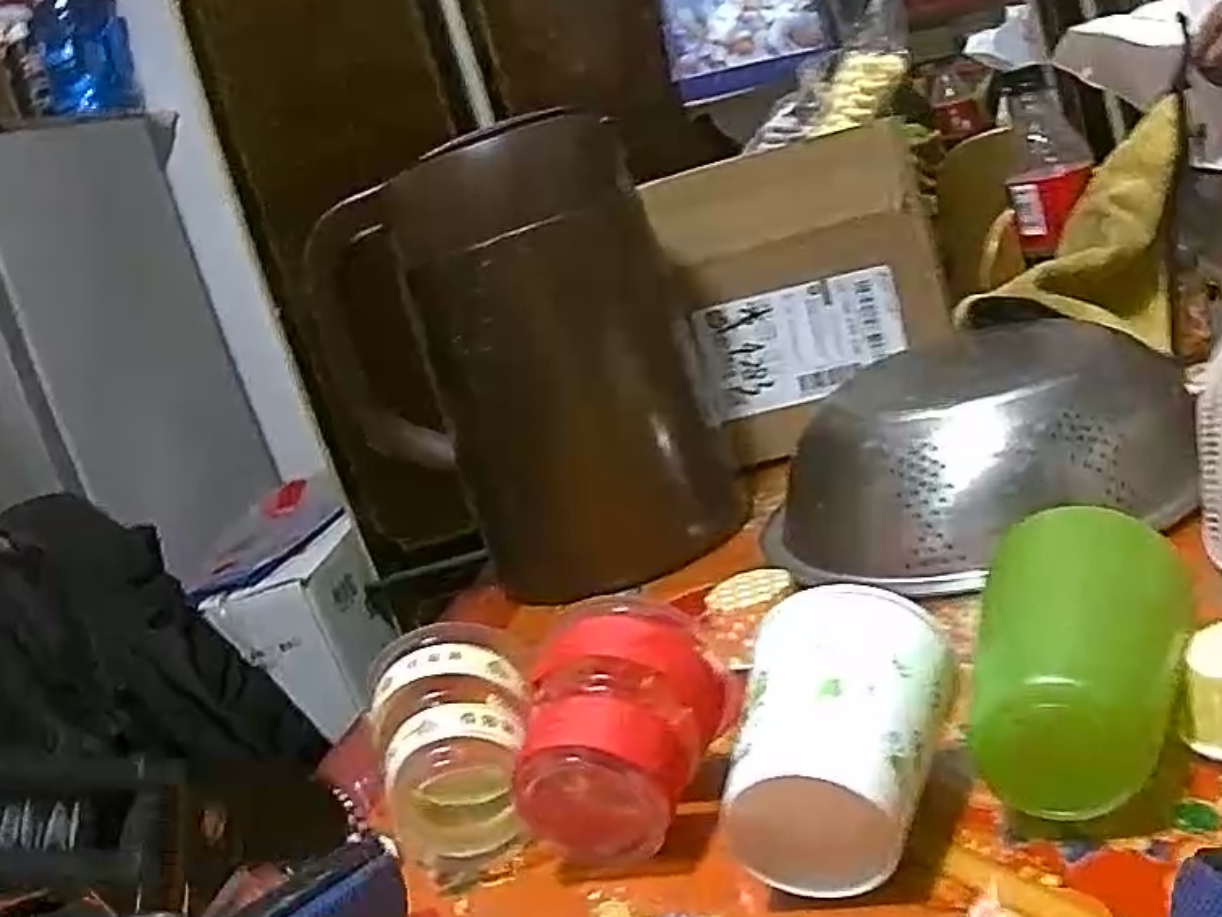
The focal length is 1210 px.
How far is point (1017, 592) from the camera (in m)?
0.365
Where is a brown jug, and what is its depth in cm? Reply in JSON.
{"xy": [548, 364], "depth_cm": 62.0}
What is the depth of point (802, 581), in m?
0.582
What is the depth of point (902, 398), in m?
0.582
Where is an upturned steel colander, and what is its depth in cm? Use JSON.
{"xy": [994, 452], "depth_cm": 53.4}
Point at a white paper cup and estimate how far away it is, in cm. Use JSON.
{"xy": [833, 736], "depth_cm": 33.8}
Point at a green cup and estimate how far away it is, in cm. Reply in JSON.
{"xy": [1074, 662], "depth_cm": 33.3}
